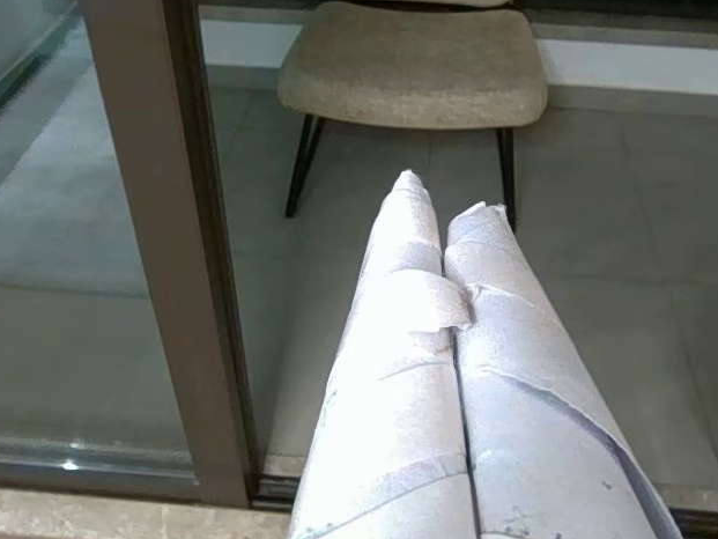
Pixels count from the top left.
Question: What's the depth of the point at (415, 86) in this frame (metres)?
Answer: Somewhere near 1.800m.

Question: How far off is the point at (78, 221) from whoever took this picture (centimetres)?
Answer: 102.2cm, roughly.

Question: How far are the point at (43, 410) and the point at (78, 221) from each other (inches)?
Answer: Close to 18.2in.

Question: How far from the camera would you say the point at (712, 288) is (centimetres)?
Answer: Its depth is about 186.6cm.

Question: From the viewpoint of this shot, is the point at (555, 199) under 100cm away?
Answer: no

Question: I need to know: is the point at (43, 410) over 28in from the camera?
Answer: yes

